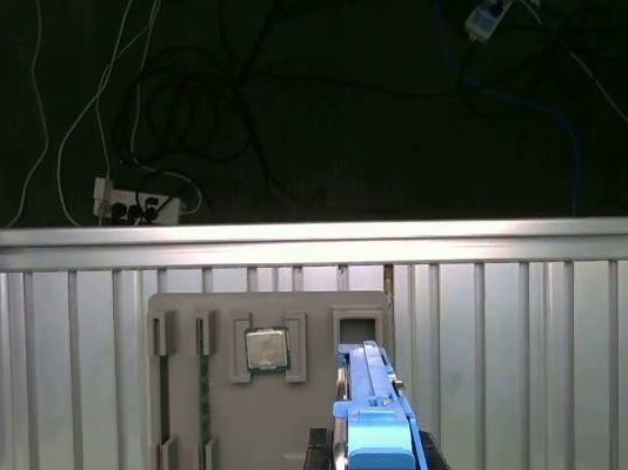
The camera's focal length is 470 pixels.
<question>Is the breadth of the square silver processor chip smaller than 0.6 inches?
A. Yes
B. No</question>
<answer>B.</answer>
